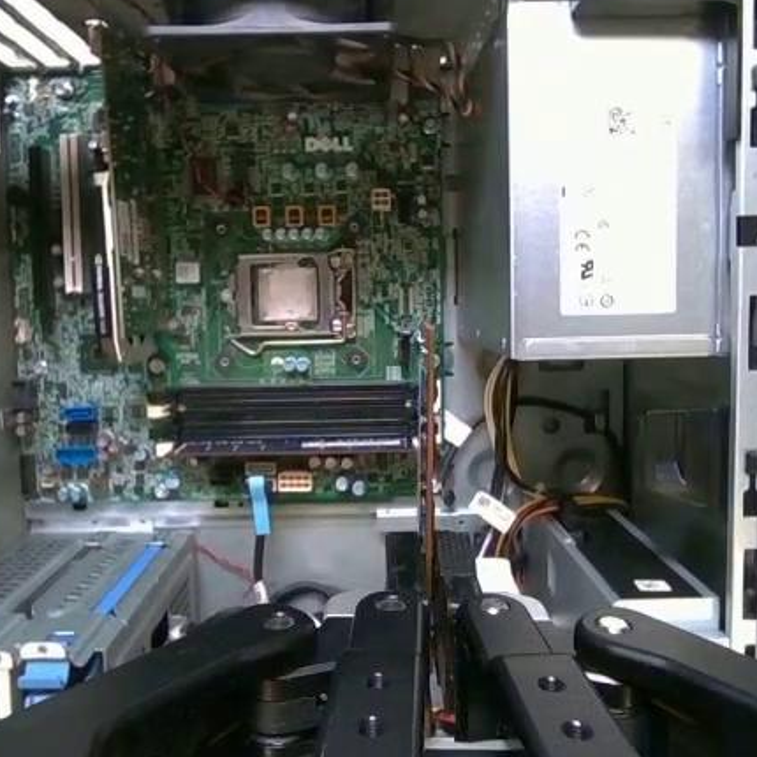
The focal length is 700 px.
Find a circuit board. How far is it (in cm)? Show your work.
Pixel: (277, 231)
Edges: (13, 273), (442, 273)
Size in the image = 442 - 13 = 429 px
Actual size ≈ 24.4 cm
Distance from the camera = focal length × actual size / size in the image = 700 × 24.4 / 429 = 39.8 cm
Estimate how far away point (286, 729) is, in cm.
10.4
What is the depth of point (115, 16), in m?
0.300
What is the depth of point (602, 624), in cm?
10.9
